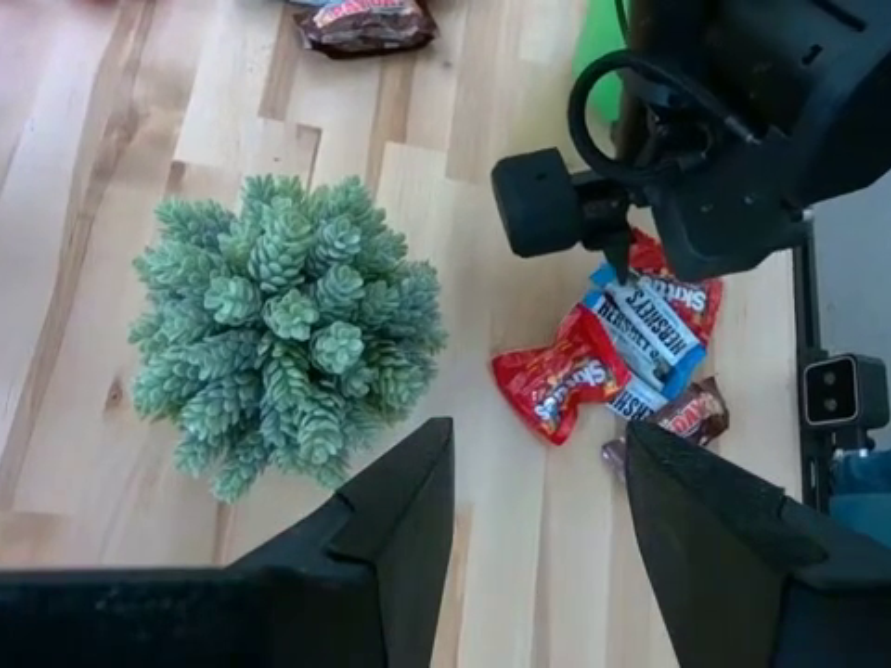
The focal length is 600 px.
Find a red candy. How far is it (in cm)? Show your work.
Location: (554, 377)
Endpoints: (515, 408), (613, 347)
Size in the image = √((613 - 515)² + (408 - 347)²) = 115 px
Actual size ≈ 7.3 cm
Distance = focal length × actual size / size in the image = 600 × 7.3 / 115 = 38.1 cm
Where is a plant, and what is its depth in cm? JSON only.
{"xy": [286, 334], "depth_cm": 24.0}
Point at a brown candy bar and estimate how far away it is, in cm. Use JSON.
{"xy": [374, 30], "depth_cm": 42.0}
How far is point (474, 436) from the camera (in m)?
0.382
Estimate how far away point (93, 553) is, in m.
0.323
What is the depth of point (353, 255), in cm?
25.3
